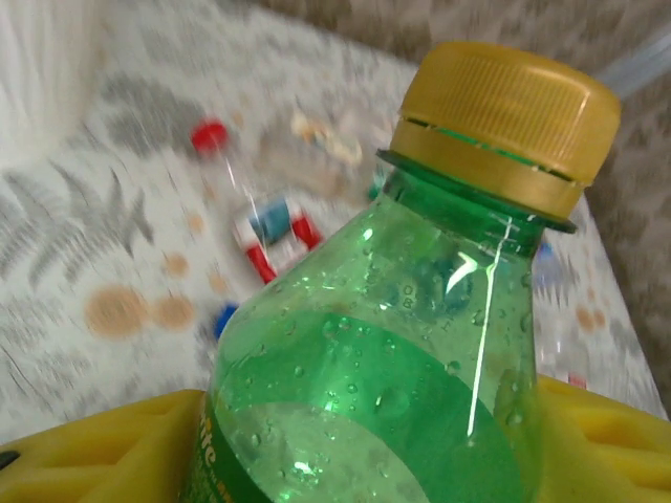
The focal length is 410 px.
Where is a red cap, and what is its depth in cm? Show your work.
Position in the image: (208, 136)
Opposite edges: (191, 136), (228, 136)
Size in the image = 228 - 191 = 37 px
Actual size: about 3.1 cm
Depth = focal length * actual size / size in the image = 410 * 3.1 / 37 = 34.4 cm
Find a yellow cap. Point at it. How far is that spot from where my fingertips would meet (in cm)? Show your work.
Where the fingertips would meet: pixel (346, 401), depth: about 9.4 cm
Yellow cap: pixel (525, 105), depth: about 5.1 cm
Forward = object depth - fingertip depth = 5.1 - 9.4 = -4.3 cm
Right of the fingertips: about 2.2 cm
Down from the fingertips: about -5.3 cm
Straight-line distance = sqrt(forward^2 + right^2 + down^2) = sqrt((-4.3)^2 + 2.2^2 + (-5.3)^2) = 7.2 cm
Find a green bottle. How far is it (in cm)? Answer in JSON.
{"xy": [373, 379], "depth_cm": 5.5}
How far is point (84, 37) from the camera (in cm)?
25.5
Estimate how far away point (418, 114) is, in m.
0.059
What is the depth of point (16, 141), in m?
0.278
